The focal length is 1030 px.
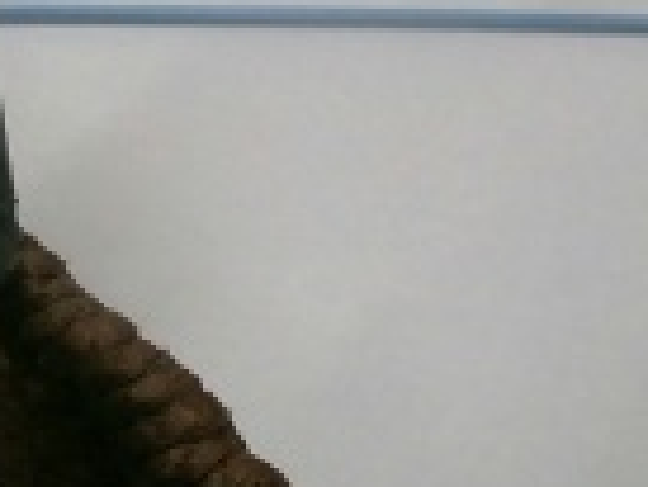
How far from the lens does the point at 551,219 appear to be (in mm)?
277

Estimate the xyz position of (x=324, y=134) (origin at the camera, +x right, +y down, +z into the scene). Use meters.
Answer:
(0.000, -0.029, 0.271)

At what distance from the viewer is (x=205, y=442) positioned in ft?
0.336

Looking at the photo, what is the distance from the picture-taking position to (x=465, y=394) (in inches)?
9.74

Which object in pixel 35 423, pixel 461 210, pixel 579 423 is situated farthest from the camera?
pixel 461 210

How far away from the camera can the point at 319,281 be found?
9.89 inches

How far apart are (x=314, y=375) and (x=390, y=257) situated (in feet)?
0.125

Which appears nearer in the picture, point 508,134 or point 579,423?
point 579,423

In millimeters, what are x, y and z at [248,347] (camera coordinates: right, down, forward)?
(-18, 24, 238)

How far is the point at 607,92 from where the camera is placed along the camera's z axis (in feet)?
0.995

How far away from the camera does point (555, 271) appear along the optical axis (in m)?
0.270

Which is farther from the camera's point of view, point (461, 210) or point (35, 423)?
point (461, 210)

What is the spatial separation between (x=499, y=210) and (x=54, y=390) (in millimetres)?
182

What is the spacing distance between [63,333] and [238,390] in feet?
0.432

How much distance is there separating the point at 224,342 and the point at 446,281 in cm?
6.0

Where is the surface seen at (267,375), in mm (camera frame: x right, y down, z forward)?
(-13, 30, 237)

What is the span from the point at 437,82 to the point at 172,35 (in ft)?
0.247

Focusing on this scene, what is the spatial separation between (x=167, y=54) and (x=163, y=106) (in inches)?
0.67

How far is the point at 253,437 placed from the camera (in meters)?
0.229

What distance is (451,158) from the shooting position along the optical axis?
0.278 meters

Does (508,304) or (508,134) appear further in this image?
(508,134)

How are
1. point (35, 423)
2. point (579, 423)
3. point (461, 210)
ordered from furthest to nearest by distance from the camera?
point (461, 210) → point (579, 423) → point (35, 423)

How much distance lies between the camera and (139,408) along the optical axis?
0.336 feet
